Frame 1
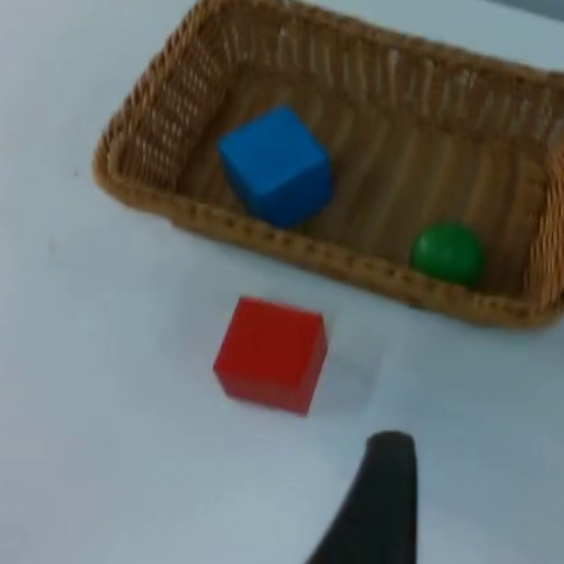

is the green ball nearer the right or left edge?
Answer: Right
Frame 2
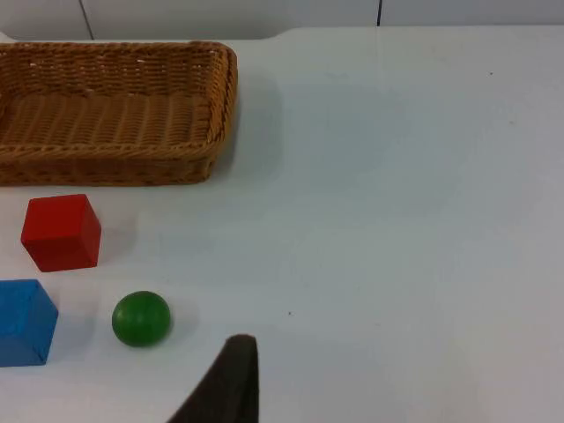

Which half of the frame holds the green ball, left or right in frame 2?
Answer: Left
